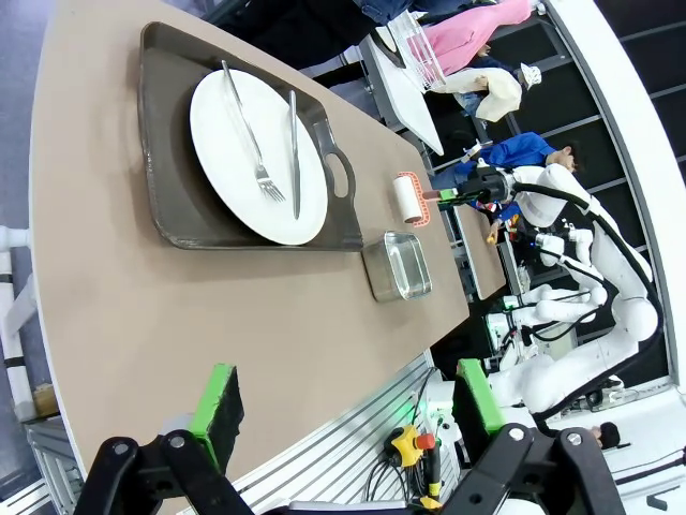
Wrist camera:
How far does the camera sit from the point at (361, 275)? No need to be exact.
66 centimeters
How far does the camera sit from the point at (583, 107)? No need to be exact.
383 centimeters
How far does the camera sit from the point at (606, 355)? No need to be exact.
79 centimeters
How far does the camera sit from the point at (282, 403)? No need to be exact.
41 centimeters
